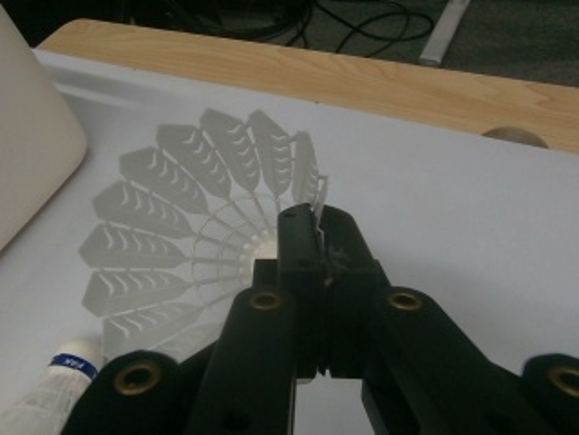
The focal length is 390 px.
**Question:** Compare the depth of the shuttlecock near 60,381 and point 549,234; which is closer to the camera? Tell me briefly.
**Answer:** It's the shuttlecock near 60,381.

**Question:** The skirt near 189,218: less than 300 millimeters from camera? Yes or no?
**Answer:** Yes.

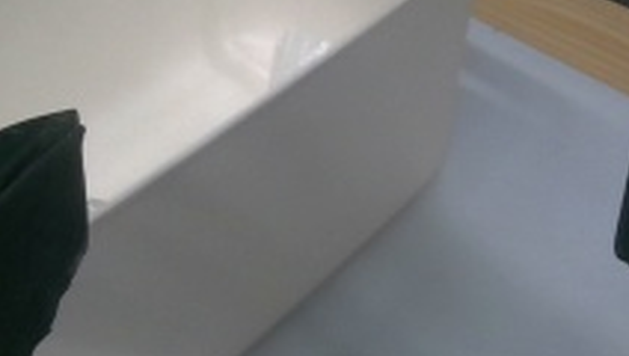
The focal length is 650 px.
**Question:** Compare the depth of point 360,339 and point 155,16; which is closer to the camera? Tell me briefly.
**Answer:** It's point 360,339.

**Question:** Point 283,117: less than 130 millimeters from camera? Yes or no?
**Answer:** No.

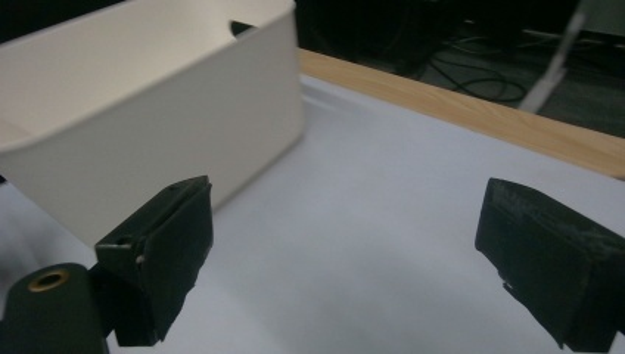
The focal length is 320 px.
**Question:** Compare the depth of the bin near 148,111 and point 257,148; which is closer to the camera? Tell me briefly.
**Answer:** It's the bin near 148,111.

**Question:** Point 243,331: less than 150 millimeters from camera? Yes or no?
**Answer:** No.

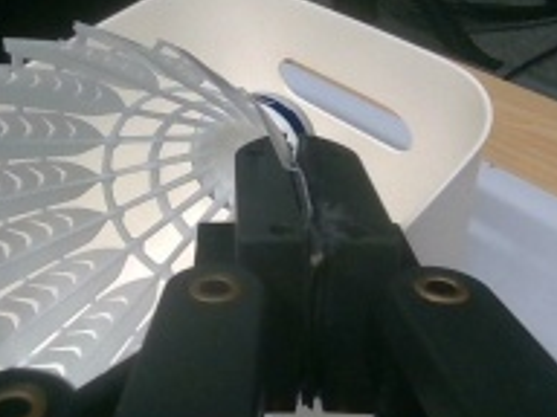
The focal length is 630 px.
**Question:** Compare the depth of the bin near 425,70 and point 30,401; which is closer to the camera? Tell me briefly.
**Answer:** It's point 30,401.

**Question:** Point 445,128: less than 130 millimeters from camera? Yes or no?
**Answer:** No.

